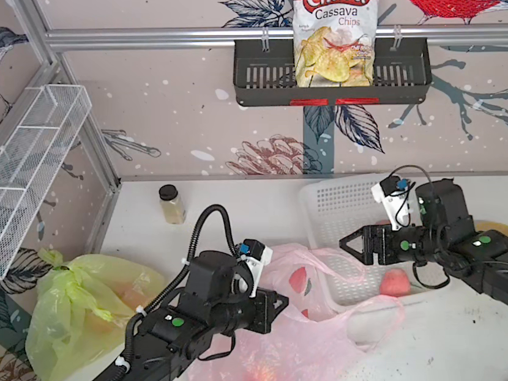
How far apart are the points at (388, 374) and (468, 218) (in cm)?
39.4
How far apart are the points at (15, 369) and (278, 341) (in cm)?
52.2
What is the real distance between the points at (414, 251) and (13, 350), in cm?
77.8
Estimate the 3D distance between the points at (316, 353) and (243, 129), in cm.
62.7
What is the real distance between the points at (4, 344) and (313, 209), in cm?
69.4
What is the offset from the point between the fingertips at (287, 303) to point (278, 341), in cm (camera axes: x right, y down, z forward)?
-1.9, 7.6, 2.0
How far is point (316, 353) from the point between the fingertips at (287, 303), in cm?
11.2
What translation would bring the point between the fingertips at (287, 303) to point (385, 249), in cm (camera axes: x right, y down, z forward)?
16.0, -10.4, -8.8
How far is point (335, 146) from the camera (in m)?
1.216
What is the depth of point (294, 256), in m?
0.871
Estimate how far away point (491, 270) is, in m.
0.581
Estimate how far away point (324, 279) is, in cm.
90.4
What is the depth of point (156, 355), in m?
0.539
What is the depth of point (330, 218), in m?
1.119
